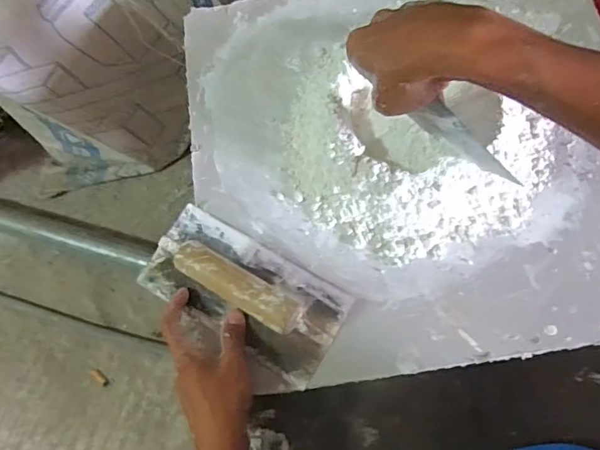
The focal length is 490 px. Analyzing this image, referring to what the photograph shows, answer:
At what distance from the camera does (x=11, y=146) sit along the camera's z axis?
101.9 cm

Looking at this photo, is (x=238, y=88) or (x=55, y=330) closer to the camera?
(x=238, y=88)

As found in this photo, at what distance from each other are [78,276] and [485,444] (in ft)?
2.385

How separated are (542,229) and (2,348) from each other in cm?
89.2

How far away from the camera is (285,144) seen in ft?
1.690

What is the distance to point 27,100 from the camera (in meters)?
0.713

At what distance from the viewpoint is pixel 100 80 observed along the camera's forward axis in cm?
74.6

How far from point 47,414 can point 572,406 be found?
2.561 ft

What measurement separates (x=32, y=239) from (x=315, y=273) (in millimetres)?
699

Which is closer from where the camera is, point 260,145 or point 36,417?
point 260,145

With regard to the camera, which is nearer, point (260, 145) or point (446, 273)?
point (446, 273)

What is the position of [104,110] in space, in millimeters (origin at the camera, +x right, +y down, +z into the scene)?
(-305, -180, 783)

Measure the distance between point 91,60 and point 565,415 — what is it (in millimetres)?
732

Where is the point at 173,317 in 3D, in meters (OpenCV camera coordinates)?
(-0.115, 0.084, 0.453)

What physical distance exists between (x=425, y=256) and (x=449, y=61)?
212 millimetres

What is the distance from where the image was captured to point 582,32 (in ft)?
1.585

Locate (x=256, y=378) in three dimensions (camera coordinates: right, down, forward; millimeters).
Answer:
(-38, 136, 438)

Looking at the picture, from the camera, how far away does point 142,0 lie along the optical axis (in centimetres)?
71.0

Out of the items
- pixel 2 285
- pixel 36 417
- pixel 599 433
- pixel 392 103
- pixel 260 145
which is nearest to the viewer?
pixel 392 103

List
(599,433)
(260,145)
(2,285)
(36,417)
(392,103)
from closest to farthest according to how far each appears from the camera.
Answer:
(392,103), (599,433), (260,145), (36,417), (2,285)

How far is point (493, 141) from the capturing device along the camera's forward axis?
1.391ft

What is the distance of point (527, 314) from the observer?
41.6 centimetres

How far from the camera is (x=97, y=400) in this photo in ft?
2.673
